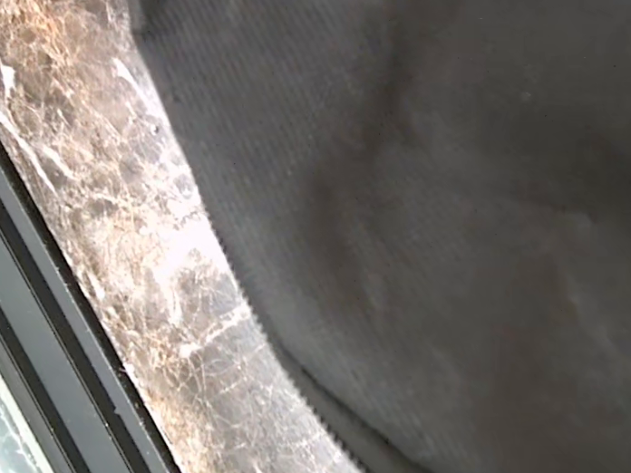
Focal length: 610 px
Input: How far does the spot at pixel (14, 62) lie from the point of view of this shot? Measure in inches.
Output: Estimated at 9.5 in.
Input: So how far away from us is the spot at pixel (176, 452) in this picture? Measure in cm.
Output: Close to 25.0 cm.
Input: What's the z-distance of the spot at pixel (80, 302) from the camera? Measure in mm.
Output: Estimated at 250 mm.
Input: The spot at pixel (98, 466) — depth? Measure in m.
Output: Maybe 0.261 m.
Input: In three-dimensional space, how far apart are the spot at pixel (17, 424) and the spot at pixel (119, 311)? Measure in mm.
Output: About 78 mm apart.
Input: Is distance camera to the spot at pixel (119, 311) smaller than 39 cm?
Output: Yes.
